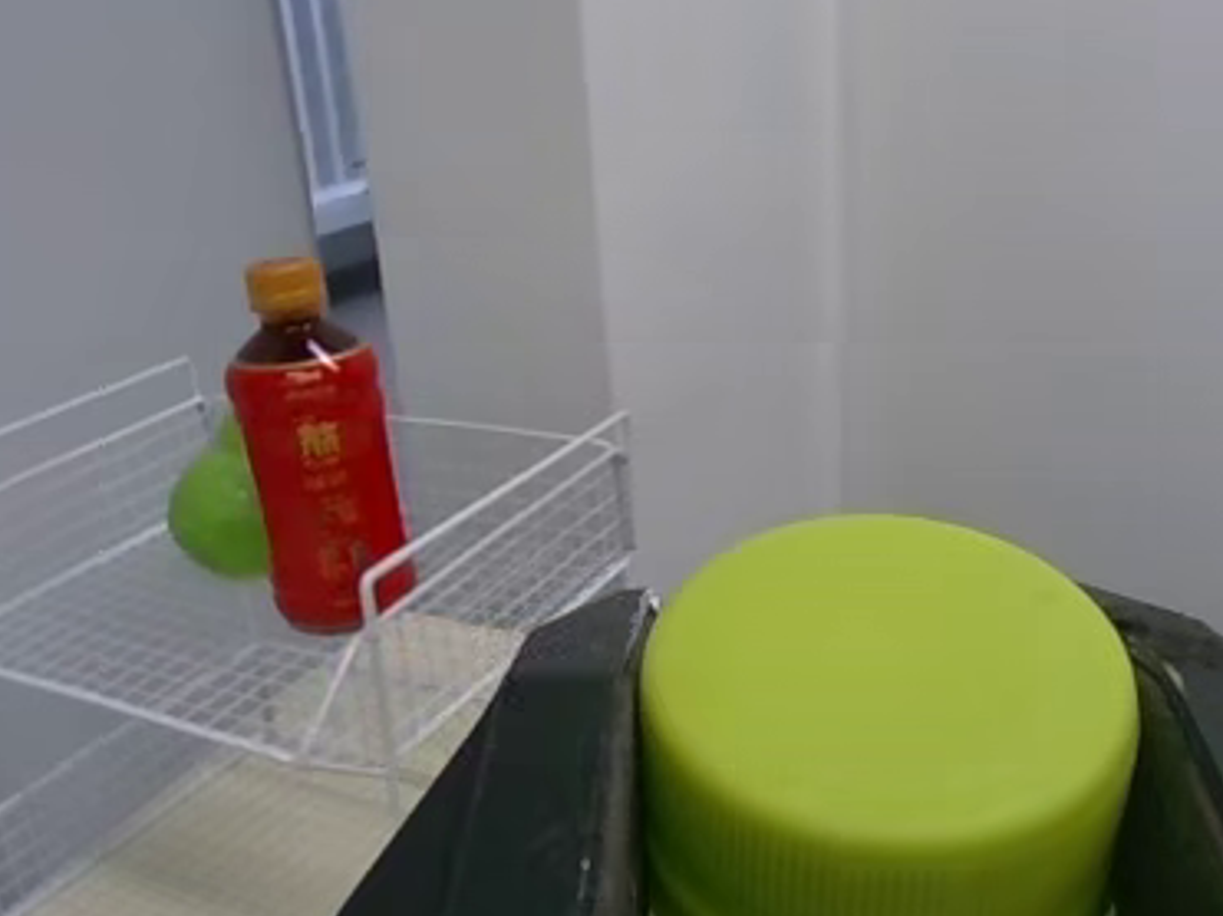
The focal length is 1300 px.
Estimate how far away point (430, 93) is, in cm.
82.7
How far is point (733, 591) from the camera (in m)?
0.09
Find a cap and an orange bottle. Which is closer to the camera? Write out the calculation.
Cap: at (885, 700), depth ≈ 7.8 cm
Orange bottle: at (308, 393), depth ≈ 48.2 cm
Depths: 7.8 < 48.2
Answer: cap
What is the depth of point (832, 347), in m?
1.09
